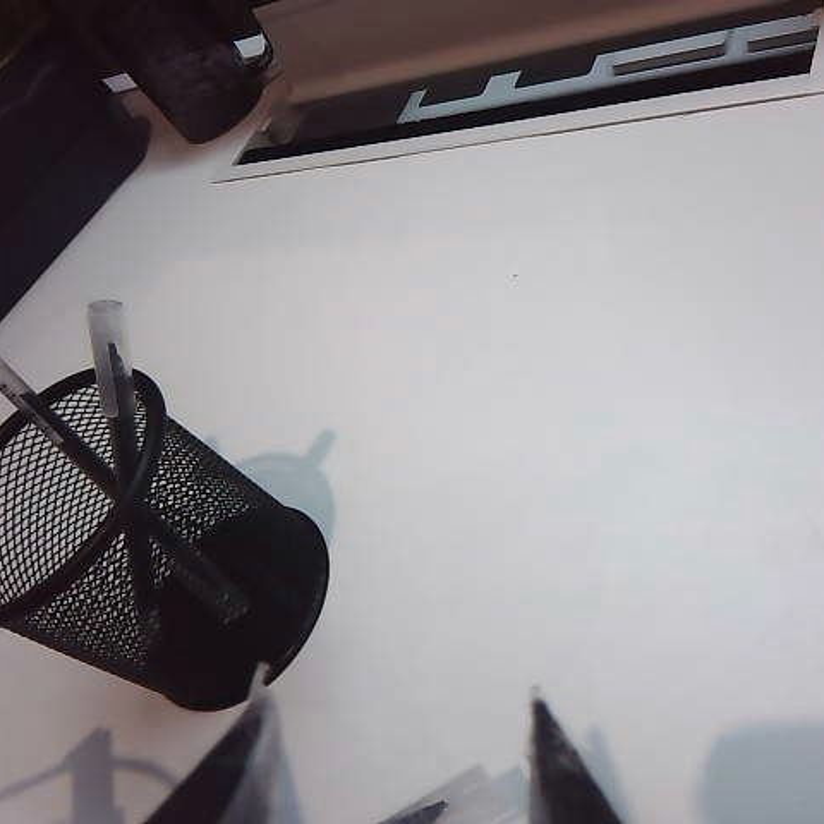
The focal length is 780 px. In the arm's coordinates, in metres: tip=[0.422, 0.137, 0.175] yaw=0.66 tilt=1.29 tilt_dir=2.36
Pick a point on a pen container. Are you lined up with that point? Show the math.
Pen container: pixel (133, 622)
Going straight down, the gripper lands: below the picture
Error right in the picture ~ -0.143 m
Error up in the picture ~ 0.075 m
Picture right, in the arm's axes = (cos(yaw), sin(yaw)) = (cos(0.66), sin(0.66)) = (0.790, 0.613)
Picture up, in the arm's axes = (-sin(yaw), cos(yaw)) = (-0.613, 0.790)
Move = error right * picture right + error up * picture up = -0.143 * (0.790, 0.613) + 0.075 * (-0.613, 0.790) = (-0.159, -0.028) m
New position = tip + move = (0.422, 0.137) + (-0.159, -0.028) = (0.263, 0.109) m
Distance to move = sqrt((-0.159)**2 + (-0.028)**2) = 0.161 m
Lined up (within 0.02 m)? 0.161 >= 0.02, so no
